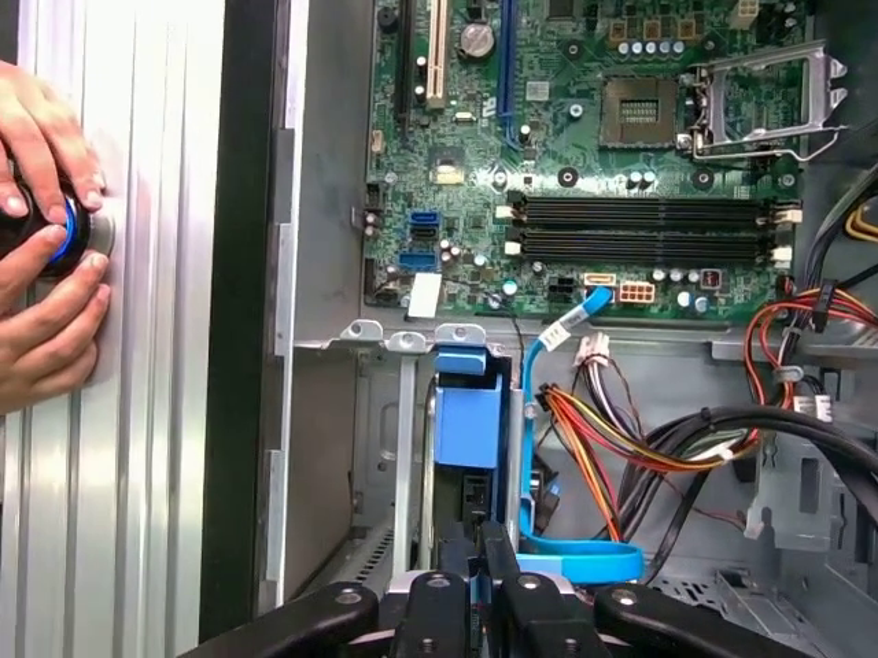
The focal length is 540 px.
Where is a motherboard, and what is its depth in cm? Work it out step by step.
Position in the image: (563, 150)
Edges: (370, 150), (800, 163)
Size in the image = √((800 − 370)² + (163 − 150)²) = 430 px
Actual size ≈ 24.1 cm
Depth = focal length × actual size / size in the image = 540 × 24.1 / 430 = 30.3 cm
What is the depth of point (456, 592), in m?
0.11
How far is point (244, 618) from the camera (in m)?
0.18
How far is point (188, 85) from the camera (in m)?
0.37
